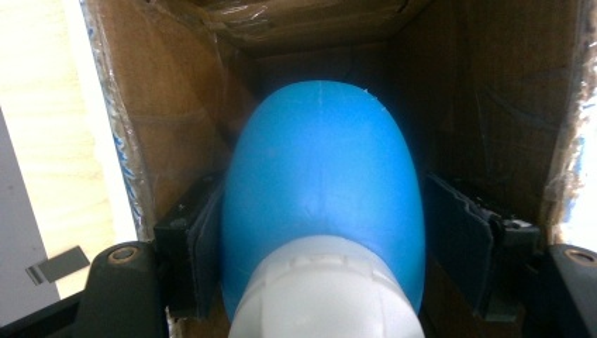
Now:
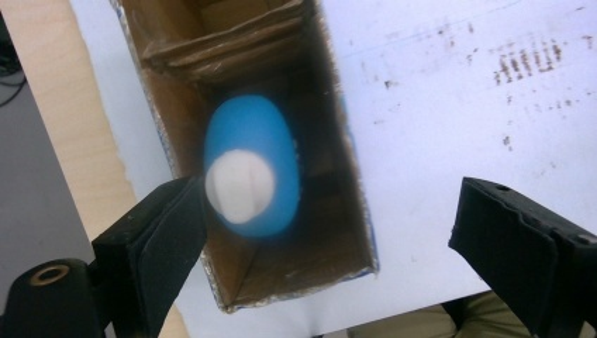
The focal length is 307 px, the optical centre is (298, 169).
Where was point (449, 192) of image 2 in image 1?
hidden
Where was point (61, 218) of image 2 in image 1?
hidden
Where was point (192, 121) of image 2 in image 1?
[199, 110]
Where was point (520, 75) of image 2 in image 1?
out of view
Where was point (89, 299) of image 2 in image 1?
on the gripper
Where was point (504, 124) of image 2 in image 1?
out of view
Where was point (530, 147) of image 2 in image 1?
out of view
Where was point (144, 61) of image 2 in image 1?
out of view
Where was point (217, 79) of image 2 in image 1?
[252, 35]
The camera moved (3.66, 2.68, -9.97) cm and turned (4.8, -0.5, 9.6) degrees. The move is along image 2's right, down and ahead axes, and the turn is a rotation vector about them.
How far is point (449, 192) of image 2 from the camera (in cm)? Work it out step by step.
Same point in image 1: hidden, so can't triangulate
Estimated depth ≈ 33.8 cm
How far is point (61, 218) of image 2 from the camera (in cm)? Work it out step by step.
Same point in image 1: hidden, so can't triangulate
Estimated depth ≈ 108.0 cm
